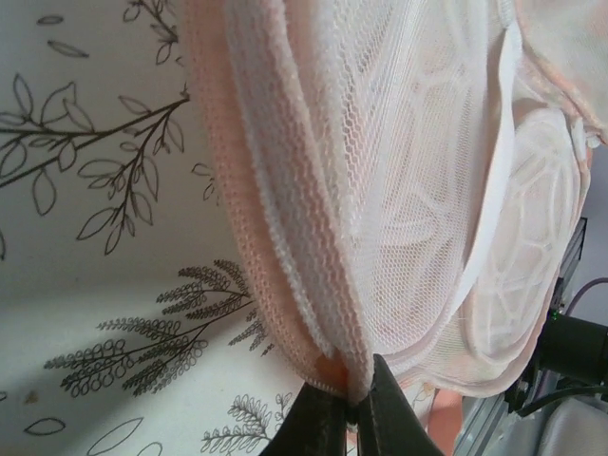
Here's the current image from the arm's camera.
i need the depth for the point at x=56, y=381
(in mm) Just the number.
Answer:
79
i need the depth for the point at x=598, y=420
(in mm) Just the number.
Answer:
599
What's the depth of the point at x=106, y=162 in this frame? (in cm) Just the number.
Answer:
7.9
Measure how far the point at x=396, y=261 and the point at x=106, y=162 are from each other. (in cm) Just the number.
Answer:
9.9
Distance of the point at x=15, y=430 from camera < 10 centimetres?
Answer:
yes
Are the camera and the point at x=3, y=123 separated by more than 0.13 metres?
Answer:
no
